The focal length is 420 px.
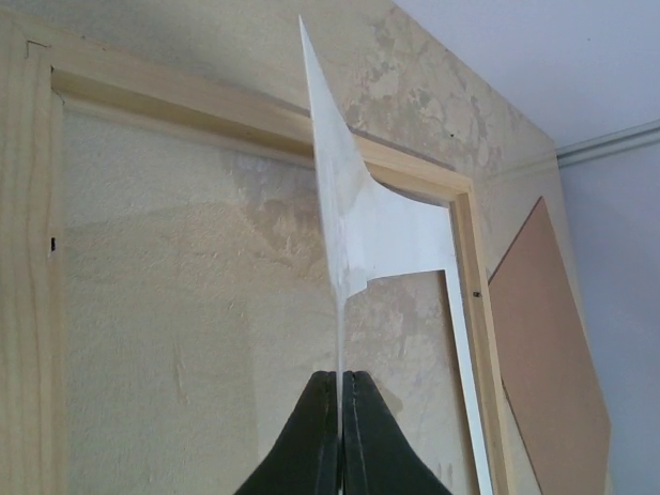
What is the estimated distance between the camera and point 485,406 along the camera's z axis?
0.339 meters

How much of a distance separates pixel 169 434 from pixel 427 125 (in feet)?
0.991

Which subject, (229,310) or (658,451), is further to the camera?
(658,451)

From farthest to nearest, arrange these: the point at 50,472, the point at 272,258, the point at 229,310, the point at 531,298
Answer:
the point at 531,298, the point at 272,258, the point at 229,310, the point at 50,472

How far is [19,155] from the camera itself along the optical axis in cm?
12.7

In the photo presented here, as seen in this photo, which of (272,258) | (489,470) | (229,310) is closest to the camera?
(229,310)

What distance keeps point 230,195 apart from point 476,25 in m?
0.326

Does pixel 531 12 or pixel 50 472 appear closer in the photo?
pixel 50 472

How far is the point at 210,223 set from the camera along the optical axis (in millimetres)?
184

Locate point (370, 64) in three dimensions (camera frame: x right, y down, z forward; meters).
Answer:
(0.030, -0.134, 0.305)

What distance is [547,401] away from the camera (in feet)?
1.513

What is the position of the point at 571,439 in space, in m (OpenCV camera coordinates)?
(0.296, 0.236, 0.502)

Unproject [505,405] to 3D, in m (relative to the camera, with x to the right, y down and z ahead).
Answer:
(0.162, 0.147, 0.382)

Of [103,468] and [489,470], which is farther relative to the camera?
[489,470]

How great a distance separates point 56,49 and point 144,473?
14.9cm

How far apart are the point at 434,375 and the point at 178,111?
0.239m

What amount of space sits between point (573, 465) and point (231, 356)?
507 millimetres

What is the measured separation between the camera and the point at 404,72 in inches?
13.49

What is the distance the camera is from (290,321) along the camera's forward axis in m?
0.209

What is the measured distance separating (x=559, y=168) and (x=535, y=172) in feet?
0.728

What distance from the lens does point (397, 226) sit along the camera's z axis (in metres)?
0.285

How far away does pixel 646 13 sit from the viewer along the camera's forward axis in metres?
0.393

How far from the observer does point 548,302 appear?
521 millimetres
